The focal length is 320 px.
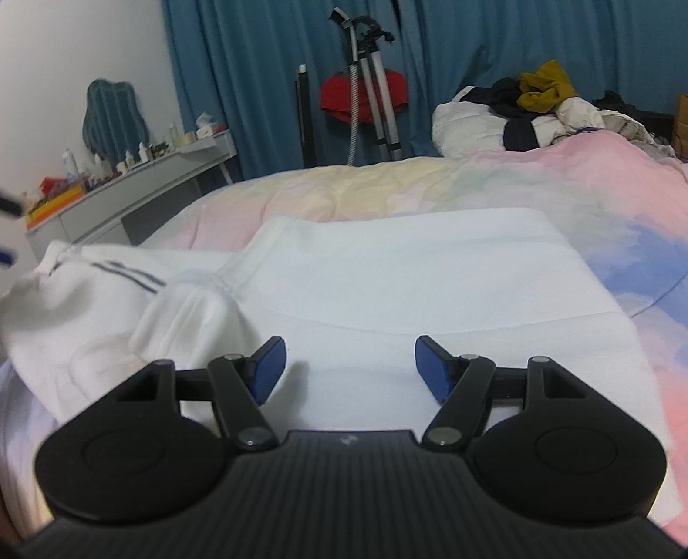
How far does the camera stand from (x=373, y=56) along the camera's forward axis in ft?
3.467

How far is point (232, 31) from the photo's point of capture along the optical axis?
129.9 centimetres

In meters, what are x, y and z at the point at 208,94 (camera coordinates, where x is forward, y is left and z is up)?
(1.562, 0.800, 1.078)

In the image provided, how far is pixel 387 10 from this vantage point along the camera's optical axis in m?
1.122

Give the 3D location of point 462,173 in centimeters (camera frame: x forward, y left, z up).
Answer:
(41.2, -16.3, 14.6)

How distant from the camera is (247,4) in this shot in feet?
3.935

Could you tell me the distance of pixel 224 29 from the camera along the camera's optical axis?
127.7 cm

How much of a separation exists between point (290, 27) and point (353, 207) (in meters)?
1.498

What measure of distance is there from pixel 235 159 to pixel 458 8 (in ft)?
4.799

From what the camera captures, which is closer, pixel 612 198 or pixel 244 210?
pixel 612 198

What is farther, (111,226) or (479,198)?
(111,226)

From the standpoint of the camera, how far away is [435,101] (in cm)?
130.8

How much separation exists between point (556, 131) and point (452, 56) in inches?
28.38

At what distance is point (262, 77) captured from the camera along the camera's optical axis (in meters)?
1.425

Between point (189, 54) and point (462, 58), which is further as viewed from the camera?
point (189, 54)

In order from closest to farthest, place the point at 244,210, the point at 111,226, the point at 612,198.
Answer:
the point at 612,198 → the point at 244,210 → the point at 111,226

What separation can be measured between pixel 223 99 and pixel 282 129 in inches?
16.87

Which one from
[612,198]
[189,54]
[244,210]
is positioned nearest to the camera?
[612,198]

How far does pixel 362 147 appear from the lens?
1.451 metres

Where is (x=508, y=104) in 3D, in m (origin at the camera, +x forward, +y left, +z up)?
(0.931, -0.585, 0.625)

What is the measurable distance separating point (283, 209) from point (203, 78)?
171.0cm

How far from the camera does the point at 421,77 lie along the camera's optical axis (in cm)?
126.5

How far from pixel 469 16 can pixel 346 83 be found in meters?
0.669
